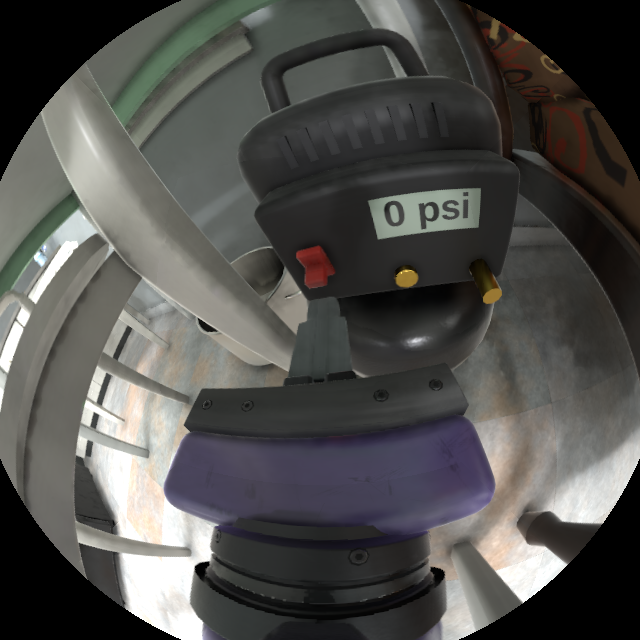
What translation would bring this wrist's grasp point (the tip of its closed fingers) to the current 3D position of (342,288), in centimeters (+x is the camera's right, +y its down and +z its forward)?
(1.4, -2.2, 1.4)

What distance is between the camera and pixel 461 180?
0.08 meters

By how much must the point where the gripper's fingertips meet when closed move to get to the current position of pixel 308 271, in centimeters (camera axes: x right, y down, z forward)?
(-1.2, -2.9, -1.5)

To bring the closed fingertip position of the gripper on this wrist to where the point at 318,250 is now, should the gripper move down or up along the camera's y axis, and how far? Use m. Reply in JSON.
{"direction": "up", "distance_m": 0.040}

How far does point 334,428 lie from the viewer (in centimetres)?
5.2

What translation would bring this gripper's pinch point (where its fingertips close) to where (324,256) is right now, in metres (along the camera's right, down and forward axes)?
(-0.002, -0.038, -0.020)

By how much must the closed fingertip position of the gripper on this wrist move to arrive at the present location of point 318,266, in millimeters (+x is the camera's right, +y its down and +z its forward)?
(-5, -32, -16)

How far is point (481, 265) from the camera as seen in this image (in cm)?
11.5

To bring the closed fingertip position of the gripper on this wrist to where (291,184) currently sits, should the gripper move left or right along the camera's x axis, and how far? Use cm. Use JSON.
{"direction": "left", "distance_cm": 2.4}

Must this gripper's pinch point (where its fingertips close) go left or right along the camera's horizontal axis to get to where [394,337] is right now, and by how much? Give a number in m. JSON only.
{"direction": "right", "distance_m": 0.069}

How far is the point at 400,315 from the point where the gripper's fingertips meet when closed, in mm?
88

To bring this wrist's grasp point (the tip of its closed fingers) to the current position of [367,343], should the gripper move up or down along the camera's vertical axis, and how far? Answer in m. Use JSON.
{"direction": "down", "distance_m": 0.028}

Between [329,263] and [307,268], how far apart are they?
16 mm

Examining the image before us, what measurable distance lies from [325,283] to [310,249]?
0.080 feet

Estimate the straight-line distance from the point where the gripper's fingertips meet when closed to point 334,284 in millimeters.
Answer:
28

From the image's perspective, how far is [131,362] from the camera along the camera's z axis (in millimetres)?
857

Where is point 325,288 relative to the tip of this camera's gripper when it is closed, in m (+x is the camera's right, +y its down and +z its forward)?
(0.000, -0.022, 0.017)

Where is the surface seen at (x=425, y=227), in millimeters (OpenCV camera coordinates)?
(65, -57, 110)

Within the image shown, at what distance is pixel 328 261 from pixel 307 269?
0.01 meters

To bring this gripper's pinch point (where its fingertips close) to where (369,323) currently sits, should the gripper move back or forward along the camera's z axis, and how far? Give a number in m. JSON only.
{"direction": "forward", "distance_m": 0.057}
